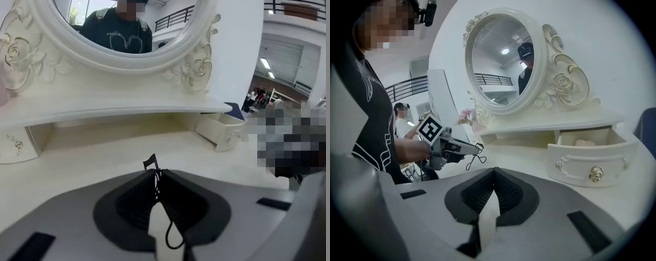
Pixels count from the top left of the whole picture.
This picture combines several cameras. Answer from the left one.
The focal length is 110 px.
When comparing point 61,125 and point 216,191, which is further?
point 61,125

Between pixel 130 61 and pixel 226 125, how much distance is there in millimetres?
280

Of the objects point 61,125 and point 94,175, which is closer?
point 94,175

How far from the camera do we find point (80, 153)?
18.2 centimetres

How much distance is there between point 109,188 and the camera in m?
0.063

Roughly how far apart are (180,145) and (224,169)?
4.73 inches

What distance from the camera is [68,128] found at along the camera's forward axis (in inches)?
8.87

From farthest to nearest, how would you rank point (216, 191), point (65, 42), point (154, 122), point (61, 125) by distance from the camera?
point (154, 122) → point (61, 125) → point (65, 42) → point (216, 191)

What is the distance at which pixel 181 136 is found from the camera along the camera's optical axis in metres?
0.314

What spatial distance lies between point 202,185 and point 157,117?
316mm

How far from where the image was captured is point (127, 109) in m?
0.182

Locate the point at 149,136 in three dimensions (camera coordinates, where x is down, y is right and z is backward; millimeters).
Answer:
(16, -36, -285)

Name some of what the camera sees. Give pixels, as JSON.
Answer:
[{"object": "thin black looped cord", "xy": [150, 162]}]

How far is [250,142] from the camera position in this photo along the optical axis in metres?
0.360

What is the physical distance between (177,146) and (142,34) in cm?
31.8

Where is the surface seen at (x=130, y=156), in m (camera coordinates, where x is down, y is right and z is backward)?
(0.054, -0.065, -0.215)

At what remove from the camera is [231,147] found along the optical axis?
0.286 metres

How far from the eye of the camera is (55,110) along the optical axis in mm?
121
